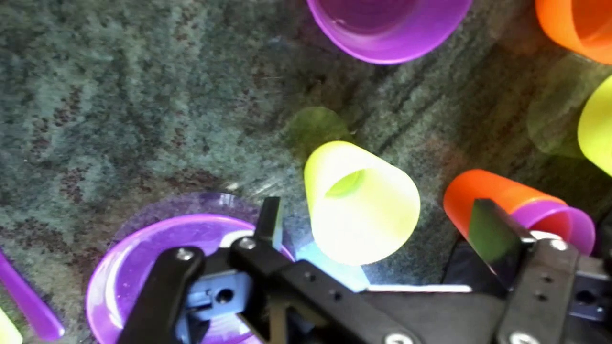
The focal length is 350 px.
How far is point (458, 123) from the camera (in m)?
0.320
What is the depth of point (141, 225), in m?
0.297
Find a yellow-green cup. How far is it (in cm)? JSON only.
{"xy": [361, 206], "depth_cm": 29.9}
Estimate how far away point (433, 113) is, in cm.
31.1
